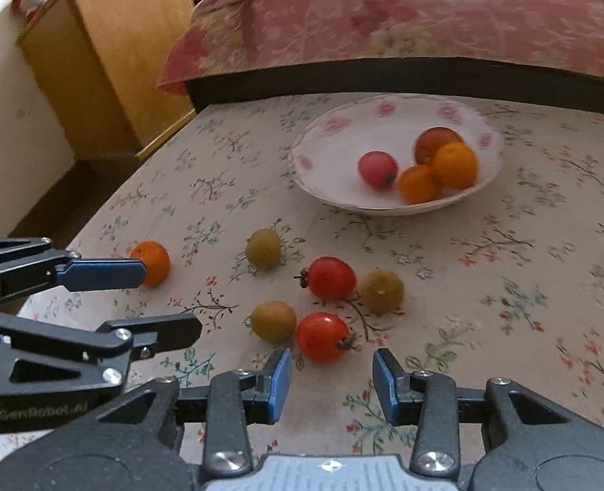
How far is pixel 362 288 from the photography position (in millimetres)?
210

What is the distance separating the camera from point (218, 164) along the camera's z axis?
1.276 feet

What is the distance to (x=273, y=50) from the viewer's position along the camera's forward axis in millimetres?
433

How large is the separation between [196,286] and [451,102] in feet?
0.94

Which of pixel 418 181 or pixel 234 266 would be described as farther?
pixel 234 266

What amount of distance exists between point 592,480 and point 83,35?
979 millimetres

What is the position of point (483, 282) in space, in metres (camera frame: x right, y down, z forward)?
(0.115, 0.022, 0.203)

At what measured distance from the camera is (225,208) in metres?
0.33

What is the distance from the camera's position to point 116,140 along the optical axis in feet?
2.86

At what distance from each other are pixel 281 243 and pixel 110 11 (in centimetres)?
81.1

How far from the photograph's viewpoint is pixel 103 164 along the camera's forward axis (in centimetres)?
99.5

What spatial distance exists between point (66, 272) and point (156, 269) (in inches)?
4.27

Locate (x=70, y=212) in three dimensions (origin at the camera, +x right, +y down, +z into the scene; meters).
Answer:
(-0.835, -0.134, 1.078)

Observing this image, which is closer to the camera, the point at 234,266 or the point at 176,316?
the point at 176,316

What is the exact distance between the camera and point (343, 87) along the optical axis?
1.398 feet

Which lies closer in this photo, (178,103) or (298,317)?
(298,317)

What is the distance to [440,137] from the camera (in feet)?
0.80
